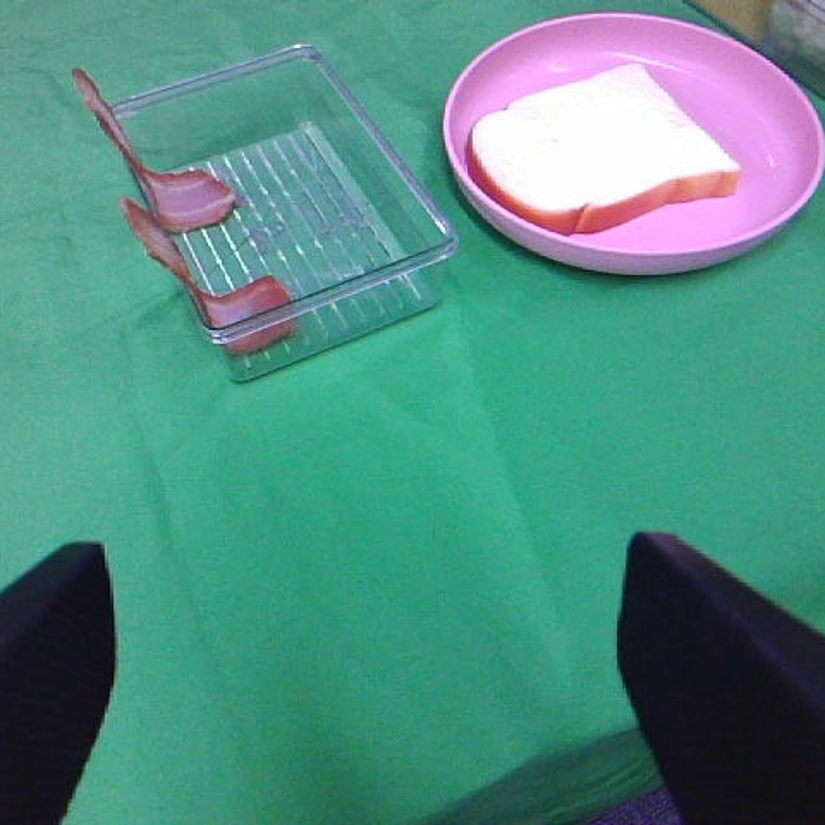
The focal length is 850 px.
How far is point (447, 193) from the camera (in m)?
0.502
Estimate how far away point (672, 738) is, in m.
0.105
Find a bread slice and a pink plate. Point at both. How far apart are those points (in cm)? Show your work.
Bread slice: pixel (593, 153), depth ≈ 47.5 cm
Pink plate: pixel (734, 93), depth ≈ 52.3 cm
Difference in the image plane ≈ 11.0 cm
Depth difference = 52.3 - 47.5 = 4.8 cm
Total distance = √(difference in the image plane² + depth difference²) = √(11.0² + 4.8²) = 12.0 cm
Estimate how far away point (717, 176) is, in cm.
47.5
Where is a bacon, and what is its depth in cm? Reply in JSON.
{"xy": [191, 198], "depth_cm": 50.0}
